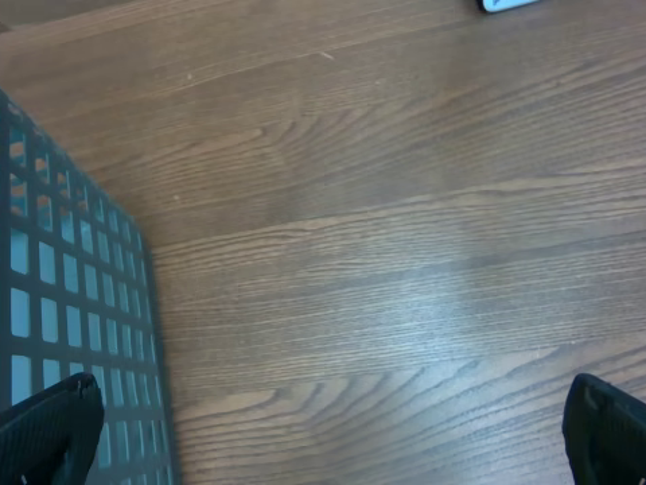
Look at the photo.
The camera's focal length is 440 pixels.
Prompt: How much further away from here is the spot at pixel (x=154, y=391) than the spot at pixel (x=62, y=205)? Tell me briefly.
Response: Looks like 0.065 m.

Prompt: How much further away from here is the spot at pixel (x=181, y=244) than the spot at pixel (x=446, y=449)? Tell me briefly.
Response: Looks like 0.102 m.

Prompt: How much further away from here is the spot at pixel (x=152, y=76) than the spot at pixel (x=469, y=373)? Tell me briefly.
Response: Looks like 0.169 m.

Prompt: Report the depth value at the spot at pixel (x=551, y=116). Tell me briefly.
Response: I'd say 0.447 m.

